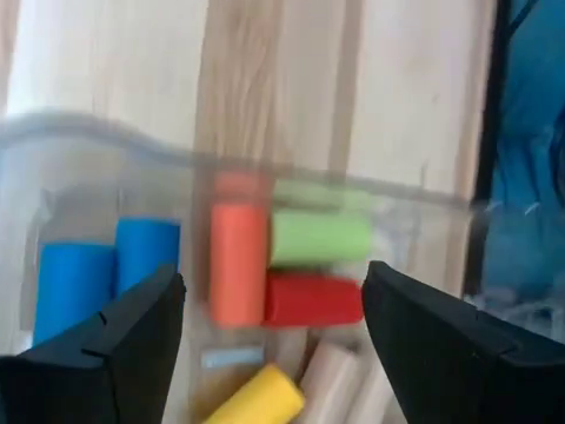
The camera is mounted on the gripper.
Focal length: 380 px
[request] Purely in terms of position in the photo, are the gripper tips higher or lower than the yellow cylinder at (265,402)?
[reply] The gripper tips are higher in the photo.
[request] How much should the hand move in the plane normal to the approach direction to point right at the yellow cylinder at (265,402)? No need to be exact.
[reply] It's 1 cm right and 11 cm down in the gripper's frame.
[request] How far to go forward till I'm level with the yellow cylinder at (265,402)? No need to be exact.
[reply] Approx. 6 cm.
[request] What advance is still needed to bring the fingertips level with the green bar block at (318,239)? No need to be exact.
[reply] 9 cm along the approach axis.
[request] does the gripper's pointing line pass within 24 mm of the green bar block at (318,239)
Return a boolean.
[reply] False
